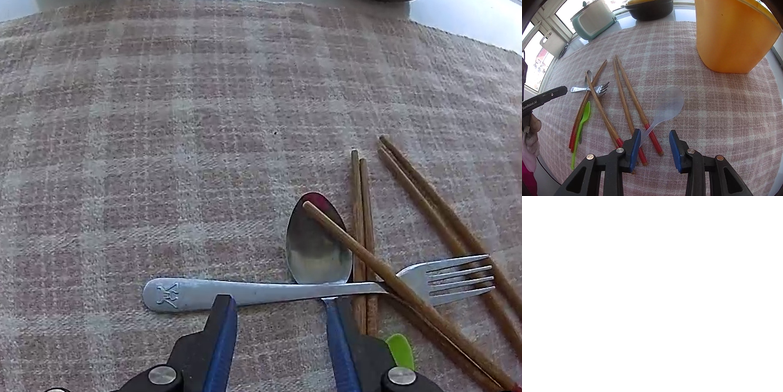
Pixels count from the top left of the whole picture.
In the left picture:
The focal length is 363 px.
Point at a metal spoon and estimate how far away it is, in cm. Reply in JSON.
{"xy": [317, 250], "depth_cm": 17.8}
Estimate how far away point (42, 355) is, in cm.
13.1
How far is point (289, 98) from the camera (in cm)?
21.6
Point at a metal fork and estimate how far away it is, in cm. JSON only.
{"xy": [278, 292], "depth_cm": 16.9}
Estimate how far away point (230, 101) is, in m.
0.20
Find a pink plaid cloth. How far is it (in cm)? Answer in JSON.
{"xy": [43, 174], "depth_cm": 16.1}
